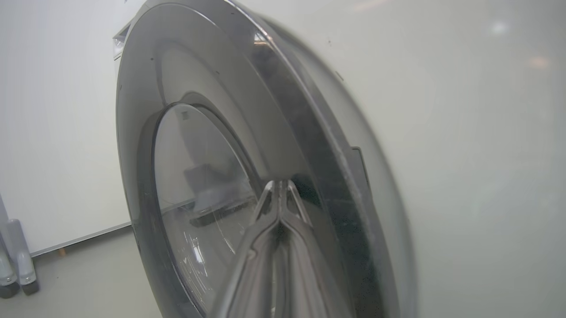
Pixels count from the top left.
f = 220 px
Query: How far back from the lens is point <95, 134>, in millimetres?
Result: about 904 millimetres
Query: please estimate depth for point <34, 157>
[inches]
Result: about 30.5 inches
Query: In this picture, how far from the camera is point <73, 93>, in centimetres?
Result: about 82.8 centimetres
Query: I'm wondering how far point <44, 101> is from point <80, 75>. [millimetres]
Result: about 156 millimetres
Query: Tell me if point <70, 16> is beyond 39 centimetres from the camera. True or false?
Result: true
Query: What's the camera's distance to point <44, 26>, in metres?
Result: about 0.733 metres
